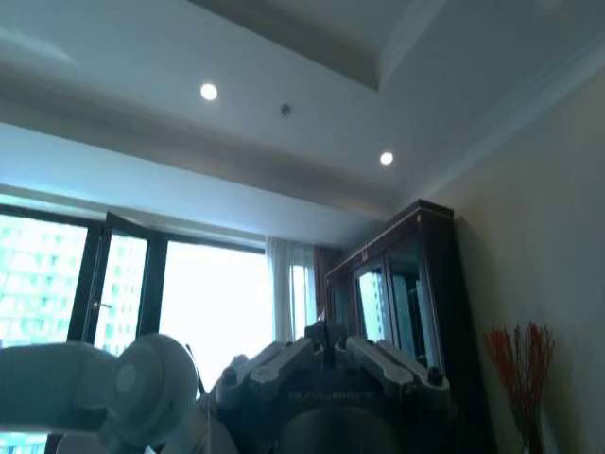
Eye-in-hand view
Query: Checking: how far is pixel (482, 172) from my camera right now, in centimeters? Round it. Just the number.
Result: 247
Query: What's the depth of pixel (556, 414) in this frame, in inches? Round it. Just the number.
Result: 73
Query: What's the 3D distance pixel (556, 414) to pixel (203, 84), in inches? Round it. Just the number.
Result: 105
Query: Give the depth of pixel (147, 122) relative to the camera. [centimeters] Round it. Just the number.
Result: 214
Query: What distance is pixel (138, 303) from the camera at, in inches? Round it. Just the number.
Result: 116
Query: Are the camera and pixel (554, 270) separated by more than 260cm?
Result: nope
